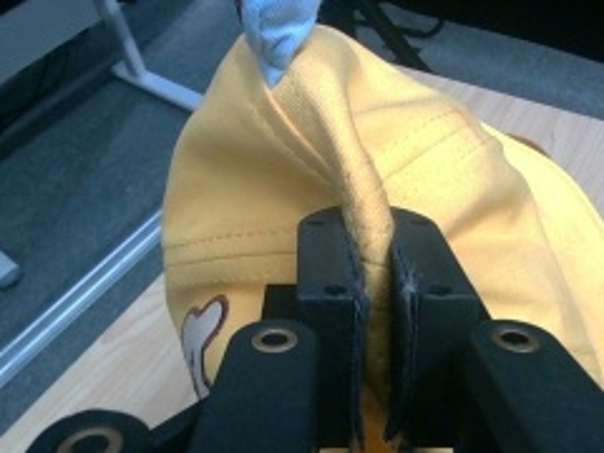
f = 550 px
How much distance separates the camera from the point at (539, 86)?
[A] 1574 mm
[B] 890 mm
[A] 1574 mm
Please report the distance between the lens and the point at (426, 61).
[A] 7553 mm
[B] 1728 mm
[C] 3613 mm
[B] 1728 mm
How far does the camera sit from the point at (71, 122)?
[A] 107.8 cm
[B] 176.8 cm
[B] 176.8 cm
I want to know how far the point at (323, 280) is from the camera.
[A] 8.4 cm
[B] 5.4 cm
[A] 8.4 cm
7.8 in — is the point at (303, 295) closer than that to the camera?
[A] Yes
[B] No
[A] Yes
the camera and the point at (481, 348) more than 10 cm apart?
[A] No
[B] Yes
[A] No
